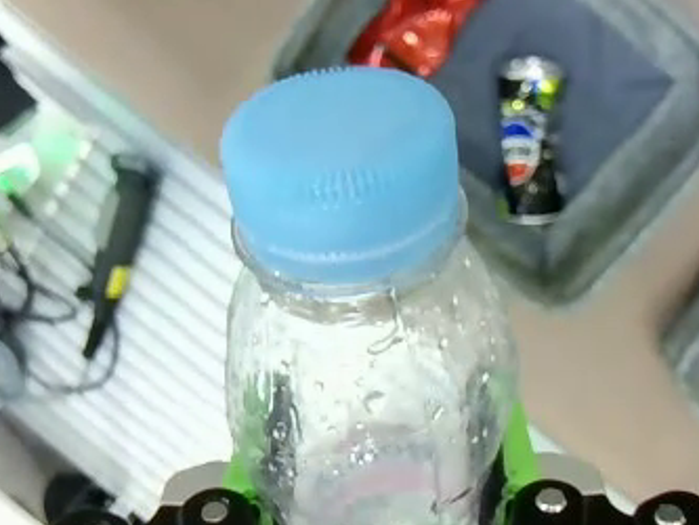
> how wide is the blue cap, more than 6cm?
nope
> camera to the blue cap distance pls
Use centimetres.
9.2
